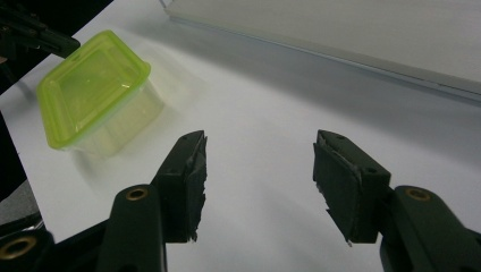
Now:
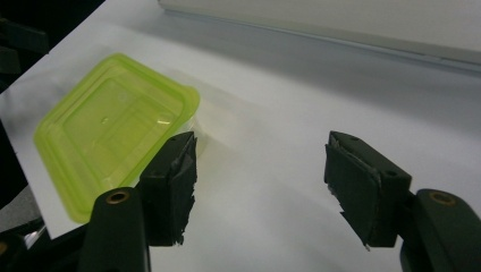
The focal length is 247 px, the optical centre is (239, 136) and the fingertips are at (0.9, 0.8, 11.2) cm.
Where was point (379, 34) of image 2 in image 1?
[379, 57]
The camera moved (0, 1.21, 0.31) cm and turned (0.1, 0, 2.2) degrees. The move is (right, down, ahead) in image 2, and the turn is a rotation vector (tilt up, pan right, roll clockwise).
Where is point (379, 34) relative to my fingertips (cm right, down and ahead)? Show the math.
Match in image 1: (379, 57)
Lens distortion: small
Without the rotation = (379, 57) rotated by (-0.1, 0, -2.2) degrees = (376, 52)
Parallax in y = 52 - 34 = 18 px
Pixels from centre = 52 - 136 = -84 px
Depth = (focal length × move down - pixels from centre × move ahead) / parallax = (247 × 1.21 - (-84) × 0.31) / 18 = (298.87 - (-26.04)) / 18 = 324.91 / 18 = 18.1 cm
Right of the camera ≈ 10.4 cm
Down from the camera ≈ -7.6 cm
From the fingertips = (right, down, depth) - fingertips = (10.4, -7.6, 18.1) - (0.9, 0.8, 11.2) = (9.5, -8.4, 6.9) cm
Would closing now pinch that exact spot? no
